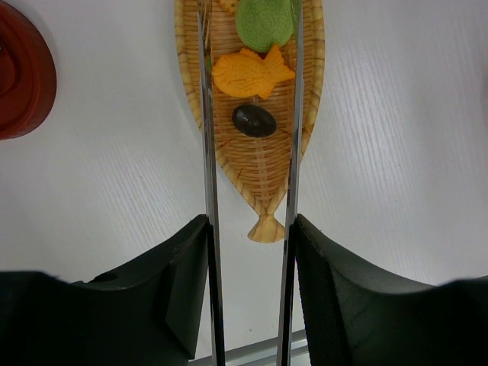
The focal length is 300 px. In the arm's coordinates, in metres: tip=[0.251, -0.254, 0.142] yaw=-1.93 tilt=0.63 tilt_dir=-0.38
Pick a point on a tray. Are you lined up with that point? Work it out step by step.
Tray: pixel (263, 179)
Where the gripper would land if lowered vertically: (248, 180)
Gap right in the picture ≈ 0.012 m
Gap up in the picture ≈ -0.001 m
Picture right, in the arm's axes = (cos(yaw), sin(yaw)) = (cos(-1.93), sin(-1.93)) = (-0.352, -0.936)
Picture up, in the arm's axes = (-sin(yaw), cos(yaw)) = (0.936, -0.352)
Move = gap right * picture right + gap up * picture up = 0.012 * (-0.352, -0.936) + (-0.001) * (0.936, -0.352) = (-0.005, -0.011) m
New position = tip + move = (0.251, -0.254) + (-0.005, -0.011) = (0.246, -0.265) m
Length of the move = sqrt((-0.005)^2 + (-0.011)^2) = 0.012 m
Lined up (within 0.02 m)? 0.012 < 0.02, so yes
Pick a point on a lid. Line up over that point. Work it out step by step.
Lid: pixel (19, 72)
Where the gripper would land if lowered vertically: (248, 180)
Gap right in the picture ≈ -0.183 m
Gap up in the picture ≈ 0.085 m
Picture right, in the arm's axes = (cos(yaw), sin(yaw)) = (cos(-1.93), sin(-1.93)) = (-0.352, -0.936)
Picture up, in the arm's axes = (-sin(yaw), cos(yaw)) = (0.936, -0.352)
Move = gap right * picture right + gap up * picture up = -0.183 * (-0.352, -0.936) + 0.085 * (0.936, -0.352) = (0.144, 0.141) m
New position = tip + move = (0.251, -0.254) + (0.144, 0.141) = (0.395, -0.113) m
Length of the move = sqrt(0.144^2 + 0.141^2) = 0.202 m
Lined up before moving (within 0.02 m)? 0.202 >= 0.02, so no
